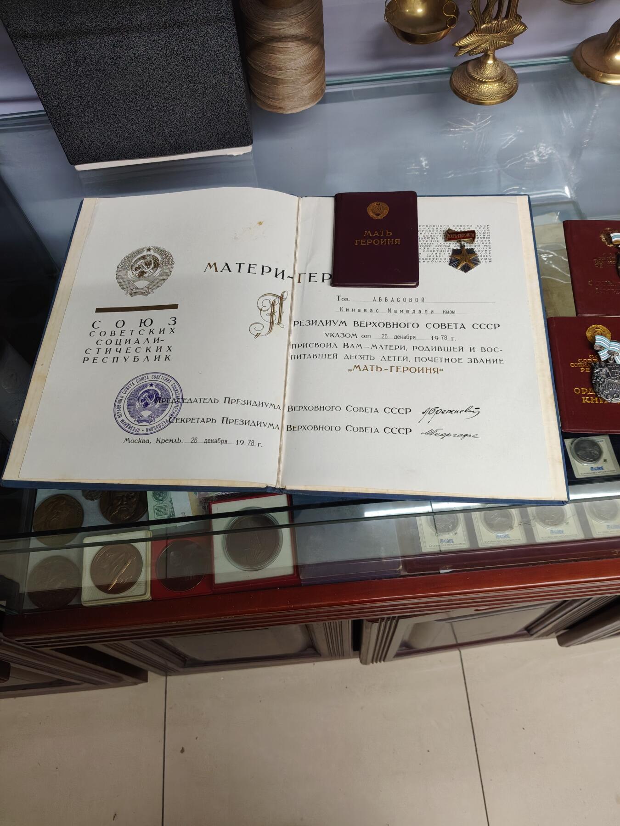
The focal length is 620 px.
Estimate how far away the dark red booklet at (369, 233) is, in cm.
55.1
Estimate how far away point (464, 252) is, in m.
0.539
